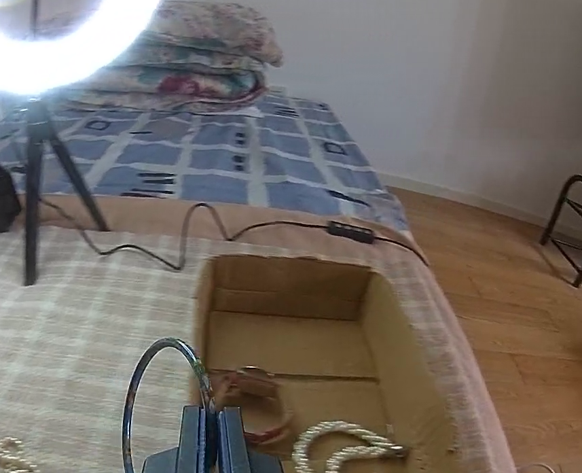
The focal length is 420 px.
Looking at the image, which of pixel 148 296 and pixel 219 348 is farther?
pixel 148 296

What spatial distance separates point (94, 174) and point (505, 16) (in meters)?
1.71

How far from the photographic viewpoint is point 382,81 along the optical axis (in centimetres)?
158.2

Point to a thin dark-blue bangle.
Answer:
(163,413)

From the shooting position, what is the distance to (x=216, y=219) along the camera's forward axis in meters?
0.56

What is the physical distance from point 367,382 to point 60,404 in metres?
0.26

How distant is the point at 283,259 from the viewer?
0.39 meters

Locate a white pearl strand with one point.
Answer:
(335, 470)

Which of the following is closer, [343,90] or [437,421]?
[437,421]

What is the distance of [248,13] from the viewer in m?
1.01

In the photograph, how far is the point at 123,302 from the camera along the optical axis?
385 millimetres

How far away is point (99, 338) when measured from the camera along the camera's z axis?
338 mm

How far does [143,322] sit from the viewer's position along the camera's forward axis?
0.37 meters

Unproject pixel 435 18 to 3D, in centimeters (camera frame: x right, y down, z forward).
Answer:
(61.4, -88.0, 145.2)

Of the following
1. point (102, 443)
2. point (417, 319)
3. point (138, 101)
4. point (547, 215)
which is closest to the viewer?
point (102, 443)

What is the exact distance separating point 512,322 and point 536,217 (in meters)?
1.06

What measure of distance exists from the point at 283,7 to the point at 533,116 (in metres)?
1.18

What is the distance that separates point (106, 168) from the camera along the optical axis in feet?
2.33

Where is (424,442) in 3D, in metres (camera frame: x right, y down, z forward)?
(0.104, 0.143, 0.270)
